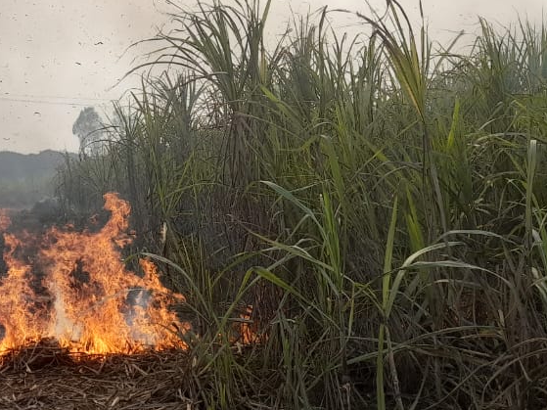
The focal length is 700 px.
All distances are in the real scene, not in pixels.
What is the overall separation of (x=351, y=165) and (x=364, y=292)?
17.7 inches

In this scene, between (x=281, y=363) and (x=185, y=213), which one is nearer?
(x=281, y=363)

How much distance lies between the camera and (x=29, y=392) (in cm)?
299

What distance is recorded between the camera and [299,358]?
2344 millimetres

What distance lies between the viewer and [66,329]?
13.2 ft

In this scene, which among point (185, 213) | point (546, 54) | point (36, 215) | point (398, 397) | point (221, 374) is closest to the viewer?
point (398, 397)

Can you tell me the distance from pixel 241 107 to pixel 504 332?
1249 millimetres

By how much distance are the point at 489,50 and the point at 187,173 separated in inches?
61.2

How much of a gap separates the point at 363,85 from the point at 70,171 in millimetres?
7552

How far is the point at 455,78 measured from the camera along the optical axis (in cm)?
377

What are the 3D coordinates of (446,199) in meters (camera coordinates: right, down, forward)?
(0.57, -0.02, 2.48)

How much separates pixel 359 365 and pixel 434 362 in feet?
1.08

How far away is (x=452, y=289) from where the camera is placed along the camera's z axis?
7.85ft

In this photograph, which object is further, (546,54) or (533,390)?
(546,54)

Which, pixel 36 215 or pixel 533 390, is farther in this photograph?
pixel 36 215

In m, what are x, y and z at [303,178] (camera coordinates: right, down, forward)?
(0.11, -0.10, 2.68)

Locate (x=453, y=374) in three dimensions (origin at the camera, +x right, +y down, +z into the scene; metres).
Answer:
(0.62, 0.60, 2.58)

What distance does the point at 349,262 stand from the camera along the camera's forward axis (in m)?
2.47

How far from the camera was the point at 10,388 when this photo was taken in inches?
121

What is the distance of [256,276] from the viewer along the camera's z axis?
263cm

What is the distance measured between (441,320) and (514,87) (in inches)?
84.7

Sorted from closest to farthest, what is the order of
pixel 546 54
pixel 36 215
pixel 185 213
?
pixel 185 213, pixel 546 54, pixel 36 215

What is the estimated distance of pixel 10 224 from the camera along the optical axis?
13523mm
